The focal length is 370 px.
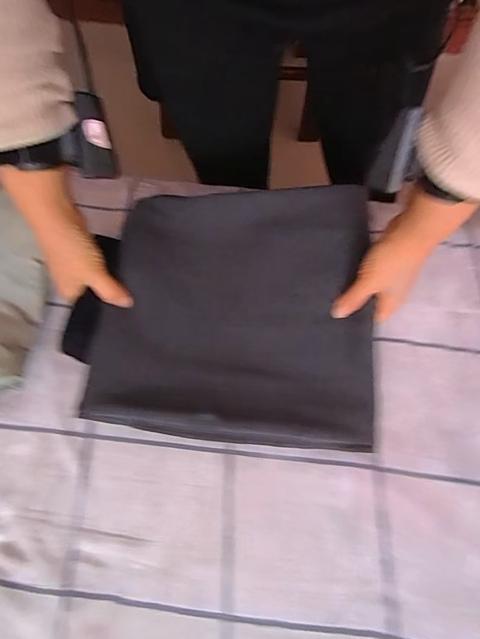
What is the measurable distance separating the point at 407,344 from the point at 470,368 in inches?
2.89

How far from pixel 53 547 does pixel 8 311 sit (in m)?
0.25

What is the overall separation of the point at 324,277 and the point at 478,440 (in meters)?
0.24

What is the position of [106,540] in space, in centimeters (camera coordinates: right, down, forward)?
(-13.4, 22.1, 37.4)

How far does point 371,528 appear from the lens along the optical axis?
1.222ft

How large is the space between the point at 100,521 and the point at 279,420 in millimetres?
210

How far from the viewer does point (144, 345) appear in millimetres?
389

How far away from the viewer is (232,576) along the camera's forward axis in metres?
0.37

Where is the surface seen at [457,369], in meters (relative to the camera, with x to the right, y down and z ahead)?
(0.253, 0.059, 0.435)

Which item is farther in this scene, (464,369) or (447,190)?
(464,369)

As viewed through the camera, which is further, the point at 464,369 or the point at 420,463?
the point at 464,369

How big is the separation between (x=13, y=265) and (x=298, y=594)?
1.532 feet

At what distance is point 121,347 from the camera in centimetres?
37.9

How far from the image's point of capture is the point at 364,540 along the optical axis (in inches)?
14.57

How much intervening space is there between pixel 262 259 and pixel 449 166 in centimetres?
21.3

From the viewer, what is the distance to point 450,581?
0.36 meters

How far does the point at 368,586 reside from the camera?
0.36 m

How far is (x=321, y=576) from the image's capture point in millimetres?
366

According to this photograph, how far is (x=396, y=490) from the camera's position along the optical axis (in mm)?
380

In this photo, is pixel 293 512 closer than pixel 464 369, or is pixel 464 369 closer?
pixel 293 512

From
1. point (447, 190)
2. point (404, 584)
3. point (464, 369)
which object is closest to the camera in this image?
point (447, 190)

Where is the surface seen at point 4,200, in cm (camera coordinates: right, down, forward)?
(-27.5, -13.9, 43.7)

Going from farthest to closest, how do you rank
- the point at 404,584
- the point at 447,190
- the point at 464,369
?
1. the point at 464,369
2. the point at 404,584
3. the point at 447,190
